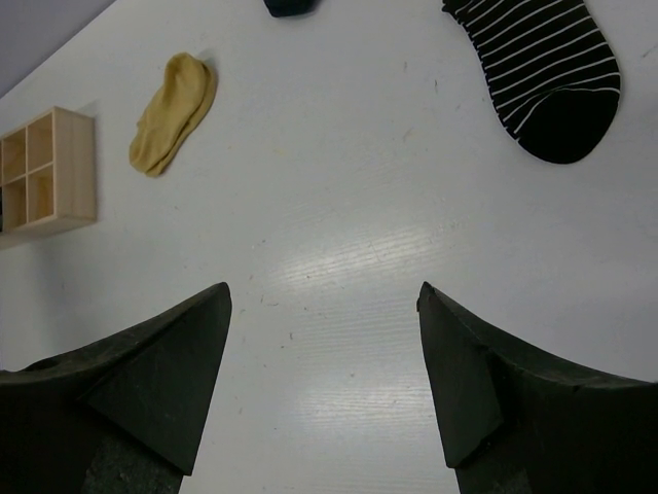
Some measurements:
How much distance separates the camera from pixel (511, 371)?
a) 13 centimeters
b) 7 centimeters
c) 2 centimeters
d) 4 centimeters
b
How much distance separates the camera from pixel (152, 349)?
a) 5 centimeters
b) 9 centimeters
b
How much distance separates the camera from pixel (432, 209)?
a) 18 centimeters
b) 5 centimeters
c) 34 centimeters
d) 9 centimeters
c
